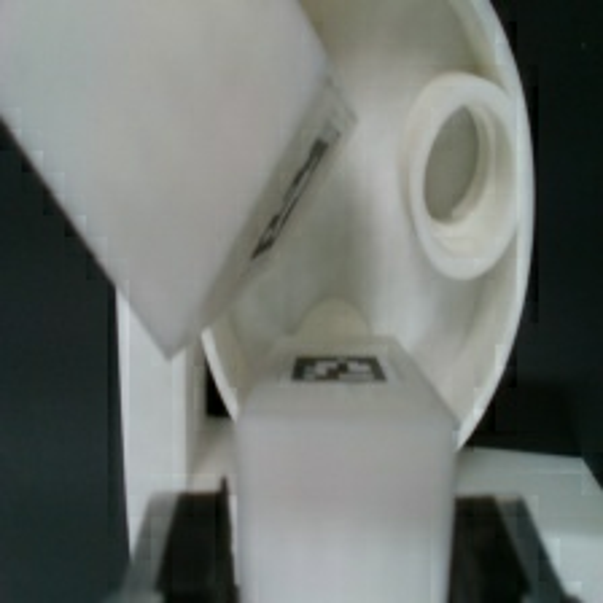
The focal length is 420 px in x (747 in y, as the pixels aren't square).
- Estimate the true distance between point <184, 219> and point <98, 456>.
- 13.5 cm
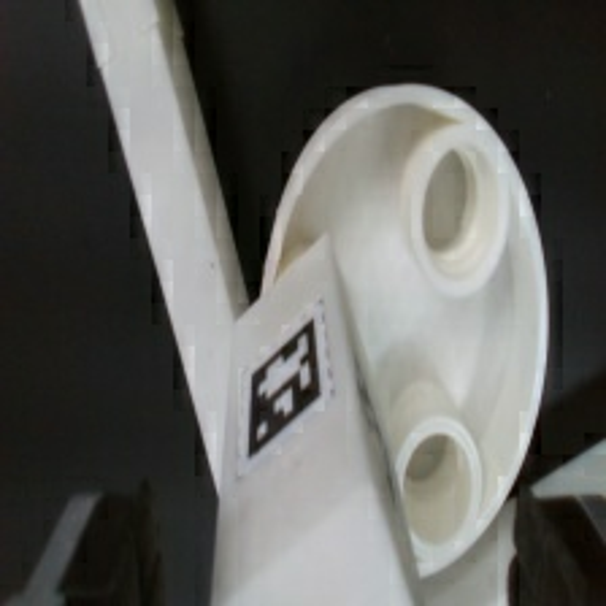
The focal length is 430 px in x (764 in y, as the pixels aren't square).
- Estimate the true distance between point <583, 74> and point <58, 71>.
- 20.3 cm
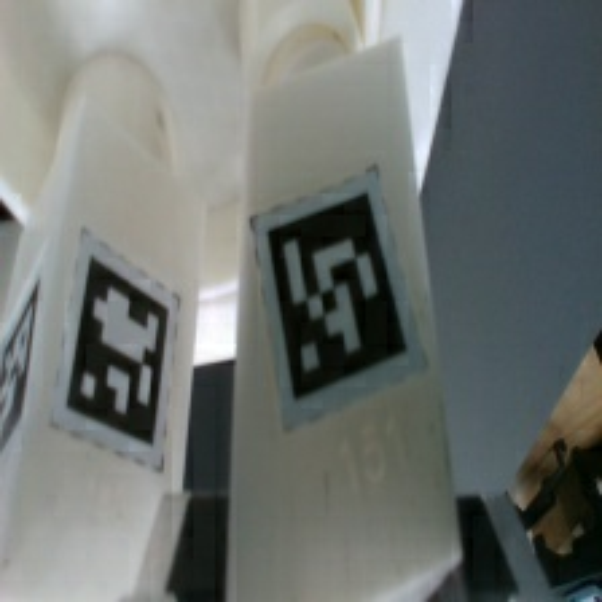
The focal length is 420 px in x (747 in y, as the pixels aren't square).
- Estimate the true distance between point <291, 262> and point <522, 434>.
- 30.7 cm
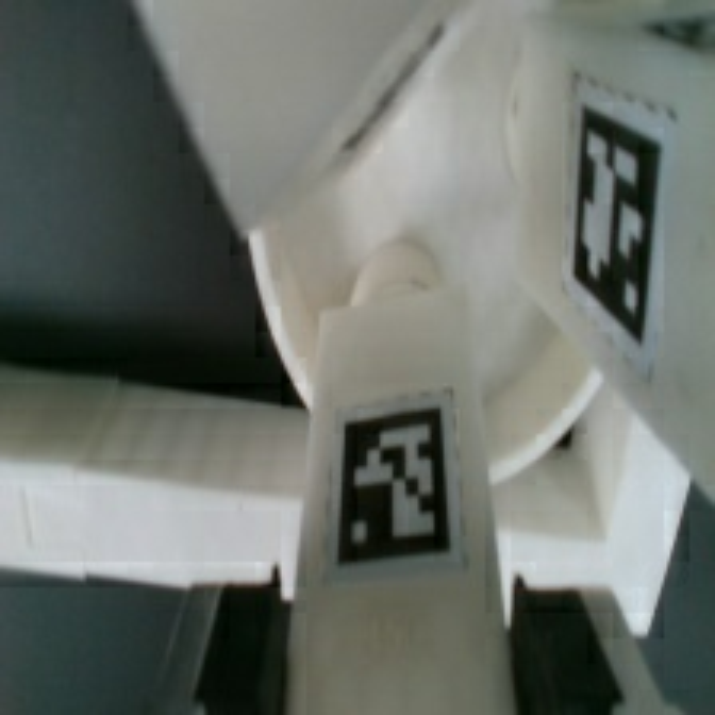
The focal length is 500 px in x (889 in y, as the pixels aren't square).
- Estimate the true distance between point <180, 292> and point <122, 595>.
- 7.6 cm
